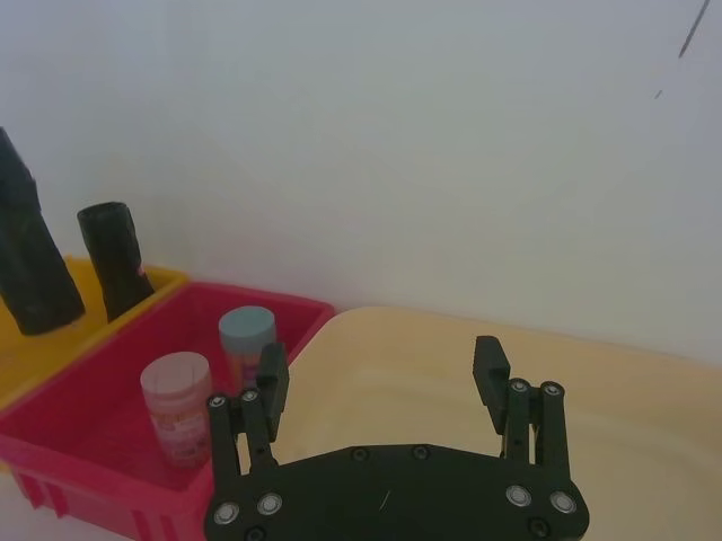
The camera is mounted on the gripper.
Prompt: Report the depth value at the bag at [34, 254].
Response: 13.4 inches.

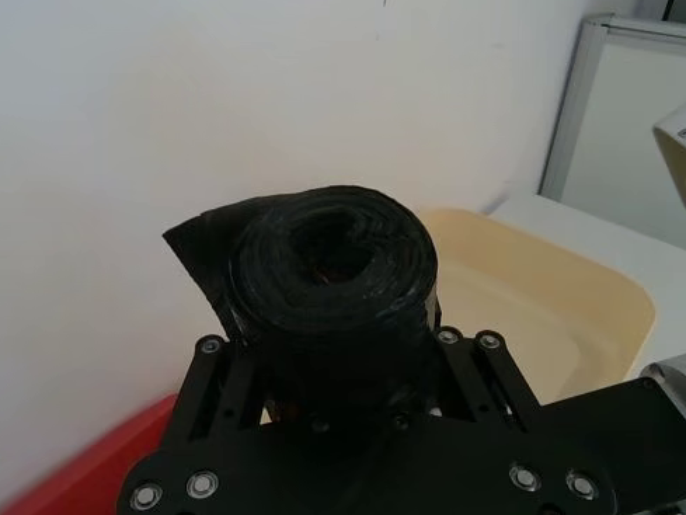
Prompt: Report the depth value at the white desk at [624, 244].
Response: 31.1 inches.

